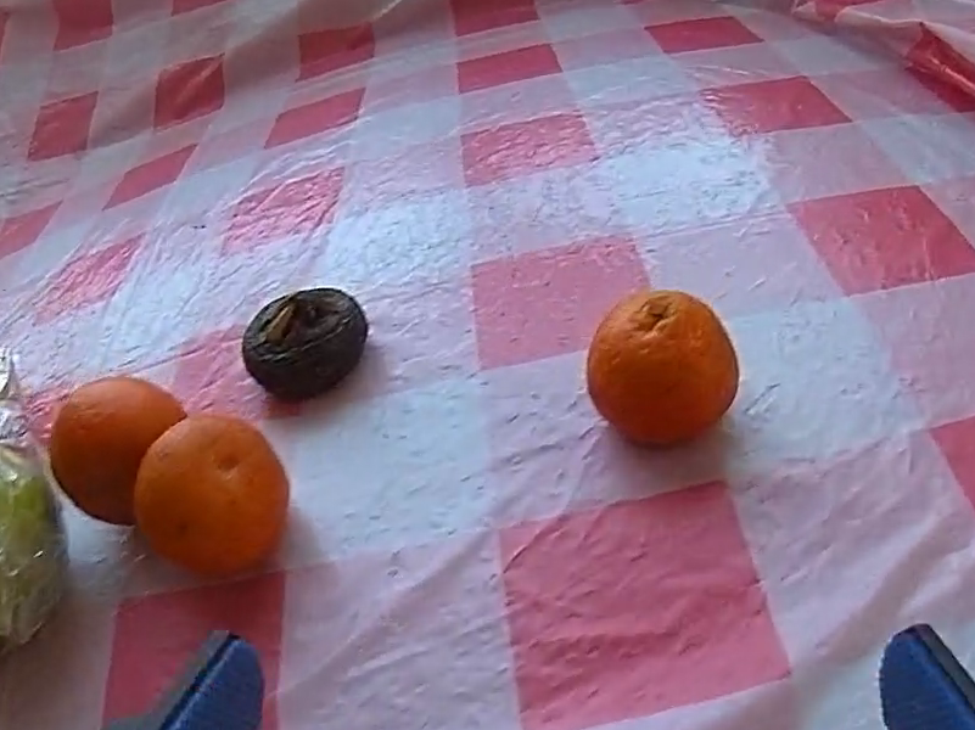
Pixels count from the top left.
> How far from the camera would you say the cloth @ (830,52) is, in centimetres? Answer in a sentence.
The depth is 35.0 centimetres.
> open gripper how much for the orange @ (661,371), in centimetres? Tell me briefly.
3.6 centimetres wide.
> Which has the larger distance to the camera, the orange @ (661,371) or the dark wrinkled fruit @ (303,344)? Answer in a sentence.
The dark wrinkled fruit is farther.
